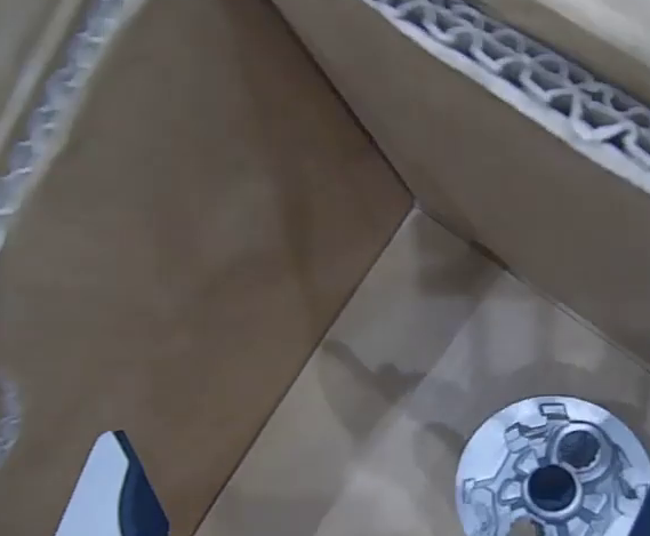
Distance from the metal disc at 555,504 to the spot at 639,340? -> about 6.0 cm
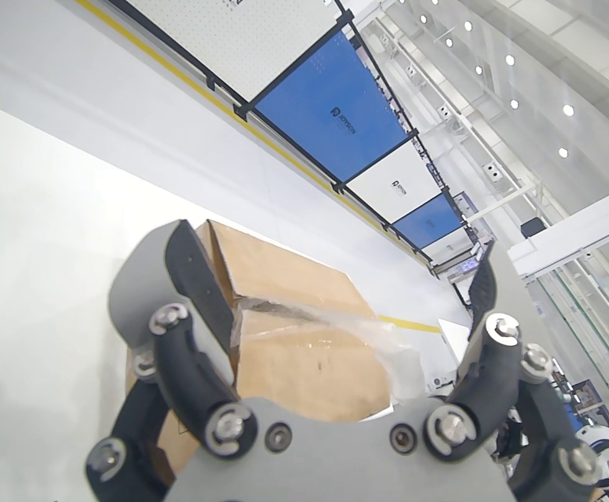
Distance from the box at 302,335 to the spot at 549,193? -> about 681.3 cm
